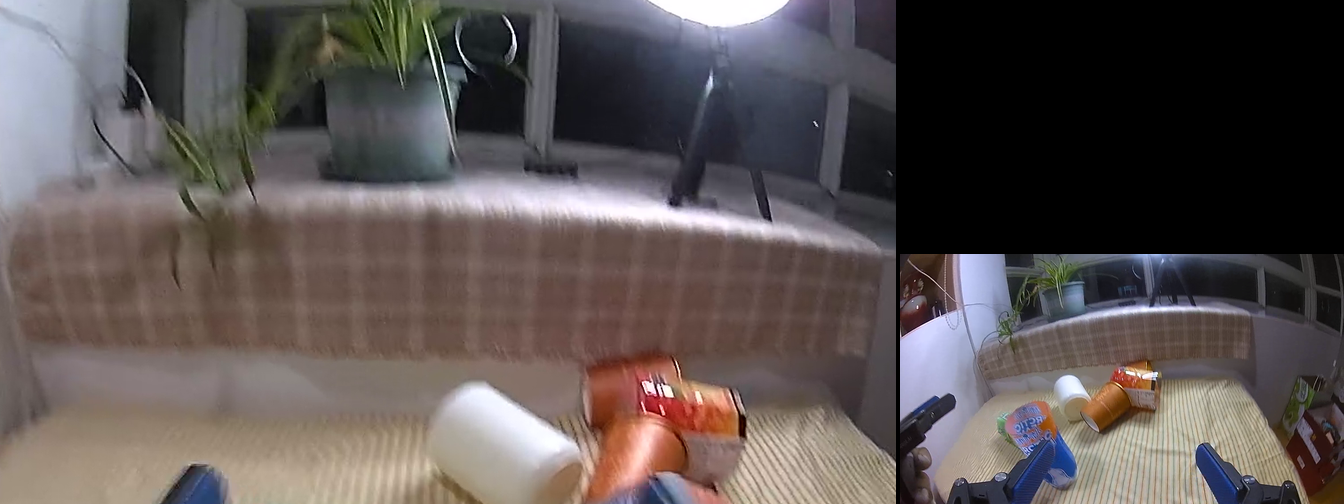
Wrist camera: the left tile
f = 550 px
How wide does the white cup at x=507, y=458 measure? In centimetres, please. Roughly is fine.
Best guess: 7 cm.
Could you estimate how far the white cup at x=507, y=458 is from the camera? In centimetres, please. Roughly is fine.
Approximately 34 cm.
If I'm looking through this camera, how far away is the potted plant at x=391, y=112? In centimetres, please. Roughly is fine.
Around 49 cm.
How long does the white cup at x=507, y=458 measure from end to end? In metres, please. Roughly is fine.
That's around 0.11 m.
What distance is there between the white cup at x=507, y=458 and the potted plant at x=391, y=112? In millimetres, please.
Somewhere around 334 mm.
